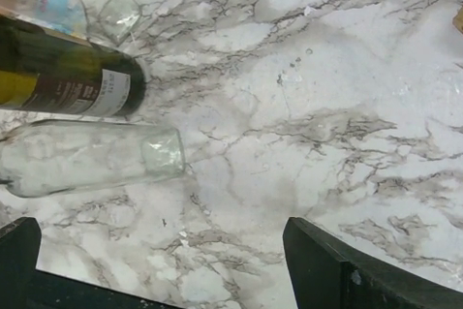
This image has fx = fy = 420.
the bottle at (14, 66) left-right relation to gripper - left
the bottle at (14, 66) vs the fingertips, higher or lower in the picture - higher
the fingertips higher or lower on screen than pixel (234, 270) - higher
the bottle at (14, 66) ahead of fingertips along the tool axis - 7 inches
